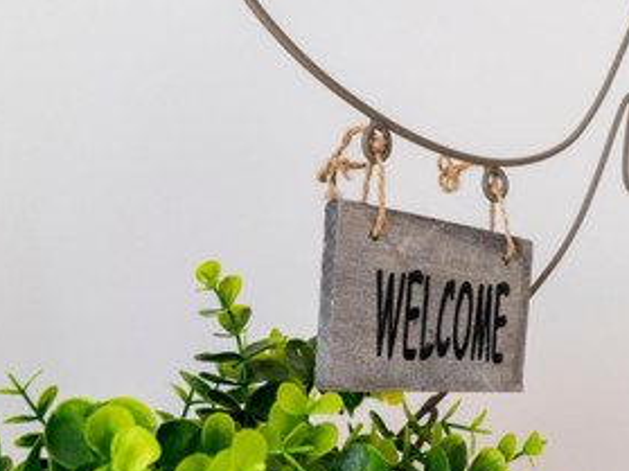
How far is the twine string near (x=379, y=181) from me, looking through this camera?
about 18.9 in
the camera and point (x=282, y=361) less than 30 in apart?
yep
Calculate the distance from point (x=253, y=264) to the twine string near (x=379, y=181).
about 8.4 in
